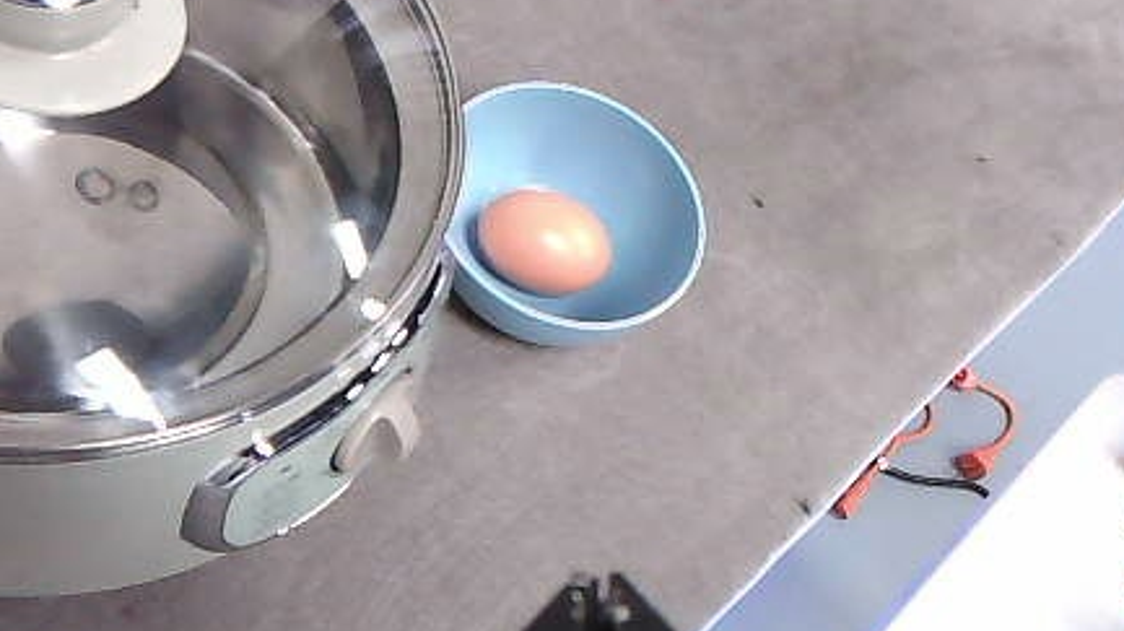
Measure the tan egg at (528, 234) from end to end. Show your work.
Actual size ≈ 6.1 cm
Edges: (480, 210), (606, 273)
Size in the image = √((606 - 480)² + (273 - 210)²) = 141 px
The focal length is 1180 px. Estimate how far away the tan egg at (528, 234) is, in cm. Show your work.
Distance = focal length × actual size / size in the image = 1180 × 6.1 / 141 = 51.0 cm
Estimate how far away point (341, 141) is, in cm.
43.2
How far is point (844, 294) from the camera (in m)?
0.582
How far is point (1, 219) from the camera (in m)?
0.425
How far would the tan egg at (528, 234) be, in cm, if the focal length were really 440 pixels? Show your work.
Distance = focal length × actual size / size in the image = 440 × 6.1 / 141 = 19.0 cm
